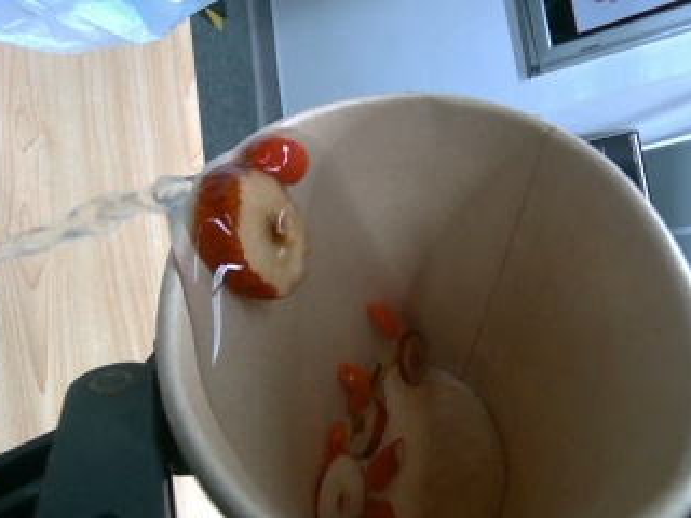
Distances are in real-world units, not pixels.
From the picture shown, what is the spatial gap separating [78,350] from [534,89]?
1.302 metres

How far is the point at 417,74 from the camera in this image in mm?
1446

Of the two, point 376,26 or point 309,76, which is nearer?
point 376,26

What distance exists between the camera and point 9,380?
1.017 feet

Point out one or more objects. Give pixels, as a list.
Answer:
- wet glossy red date slice [253, 232]

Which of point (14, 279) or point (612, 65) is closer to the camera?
point (14, 279)

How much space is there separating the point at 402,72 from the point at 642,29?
0.650 metres

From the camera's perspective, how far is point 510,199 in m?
0.095

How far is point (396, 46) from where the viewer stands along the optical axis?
58.04 inches

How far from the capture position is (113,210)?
1.307 feet

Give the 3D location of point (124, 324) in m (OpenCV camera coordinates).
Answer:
(-0.183, 0.055, 0.392)

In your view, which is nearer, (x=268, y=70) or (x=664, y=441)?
(x=664, y=441)

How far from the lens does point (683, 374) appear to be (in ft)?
0.206

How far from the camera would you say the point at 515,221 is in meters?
0.097

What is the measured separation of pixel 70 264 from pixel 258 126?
137.9 cm

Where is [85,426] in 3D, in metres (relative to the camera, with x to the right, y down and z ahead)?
(-0.033, 0.022, 0.061)

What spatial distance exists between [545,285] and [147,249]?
0.398m

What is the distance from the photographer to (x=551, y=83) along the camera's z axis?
49.96 inches
